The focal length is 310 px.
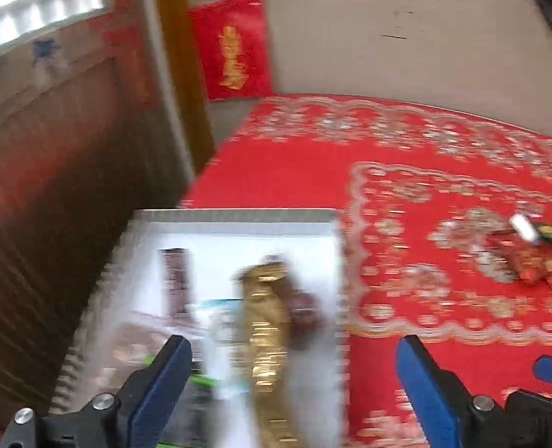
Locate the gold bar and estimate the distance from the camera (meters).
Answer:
(276, 380), 0.182 meters

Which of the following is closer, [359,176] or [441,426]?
[441,426]

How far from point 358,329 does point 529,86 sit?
2.431 feet

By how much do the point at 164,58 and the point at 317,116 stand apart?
36.5cm

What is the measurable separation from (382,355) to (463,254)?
160 millimetres

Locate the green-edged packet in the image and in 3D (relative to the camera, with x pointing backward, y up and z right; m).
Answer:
[188,418], at (-0.178, -0.133, -0.063)

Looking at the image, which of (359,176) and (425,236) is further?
(359,176)

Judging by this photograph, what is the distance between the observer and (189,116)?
2.346 ft

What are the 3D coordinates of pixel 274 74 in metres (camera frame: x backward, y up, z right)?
(-0.675, 0.358, -0.007)

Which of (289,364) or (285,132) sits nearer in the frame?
(289,364)

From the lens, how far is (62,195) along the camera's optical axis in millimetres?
414

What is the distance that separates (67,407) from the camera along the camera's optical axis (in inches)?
7.07

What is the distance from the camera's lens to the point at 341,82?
65.3 centimetres

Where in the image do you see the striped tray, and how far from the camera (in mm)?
[241,216], 323 mm

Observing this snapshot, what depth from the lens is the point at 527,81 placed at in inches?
19.55

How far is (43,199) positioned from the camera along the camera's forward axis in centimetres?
37.4

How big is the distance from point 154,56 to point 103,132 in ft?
0.735

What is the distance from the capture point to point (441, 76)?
22.65 inches

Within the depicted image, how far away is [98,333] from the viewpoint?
24.3 centimetres

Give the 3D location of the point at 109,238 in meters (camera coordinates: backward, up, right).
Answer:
(-0.538, -0.021, -0.325)
